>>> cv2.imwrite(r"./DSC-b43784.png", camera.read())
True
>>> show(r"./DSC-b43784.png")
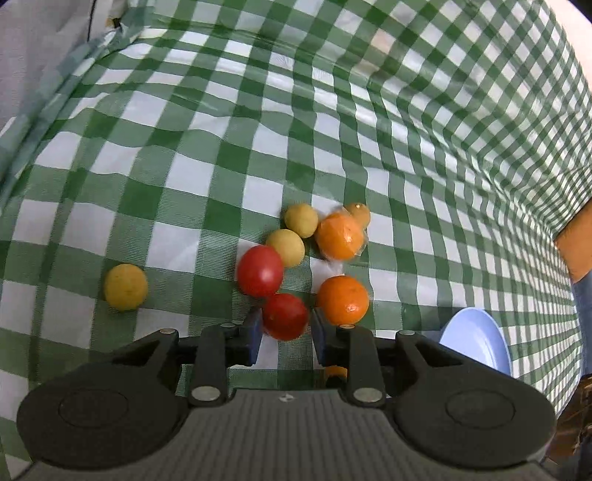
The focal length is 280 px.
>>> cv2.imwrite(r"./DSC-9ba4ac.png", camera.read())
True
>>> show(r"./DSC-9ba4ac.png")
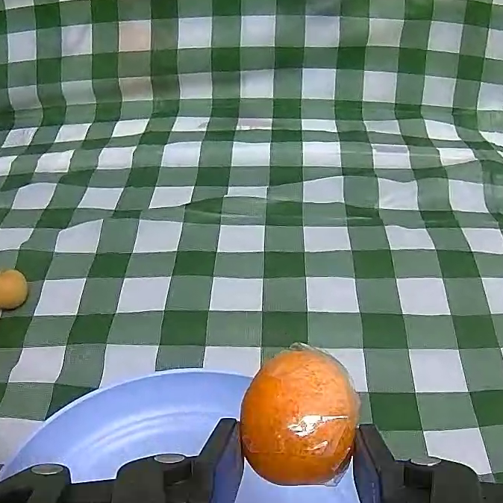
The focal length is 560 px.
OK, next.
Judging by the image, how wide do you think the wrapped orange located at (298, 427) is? Around 3.0 cm.
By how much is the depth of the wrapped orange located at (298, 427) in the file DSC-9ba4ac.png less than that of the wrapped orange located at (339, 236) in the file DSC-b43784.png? 7.1 cm.
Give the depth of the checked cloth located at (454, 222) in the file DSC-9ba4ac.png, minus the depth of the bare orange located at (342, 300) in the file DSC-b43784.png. 23.9 cm.
